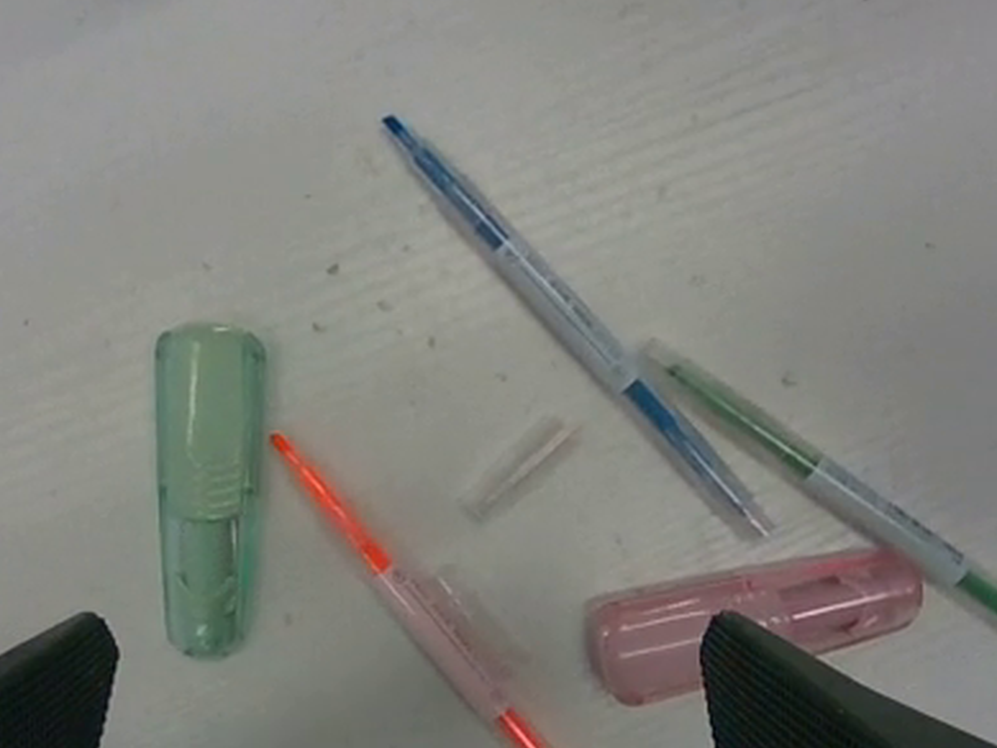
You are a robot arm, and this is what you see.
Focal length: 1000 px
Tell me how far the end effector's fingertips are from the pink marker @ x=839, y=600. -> 155 mm
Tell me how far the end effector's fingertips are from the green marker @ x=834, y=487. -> 161 mm
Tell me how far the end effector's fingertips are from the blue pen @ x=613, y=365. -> 140 mm
